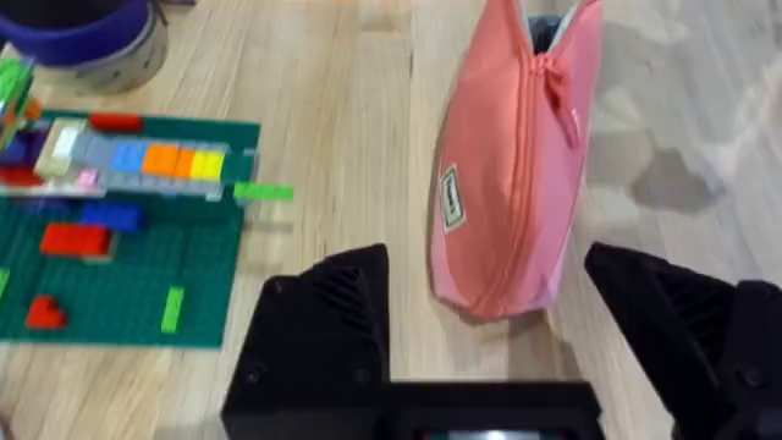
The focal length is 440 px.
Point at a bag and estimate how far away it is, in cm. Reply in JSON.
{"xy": [515, 135], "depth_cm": 23.6}
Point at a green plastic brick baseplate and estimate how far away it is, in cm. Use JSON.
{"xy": [180, 254], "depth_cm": 27.8}
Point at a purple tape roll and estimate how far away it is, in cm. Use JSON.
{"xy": [64, 48], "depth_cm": 29.3}
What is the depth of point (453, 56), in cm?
37.5
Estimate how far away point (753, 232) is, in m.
0.325
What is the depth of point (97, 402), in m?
0.243
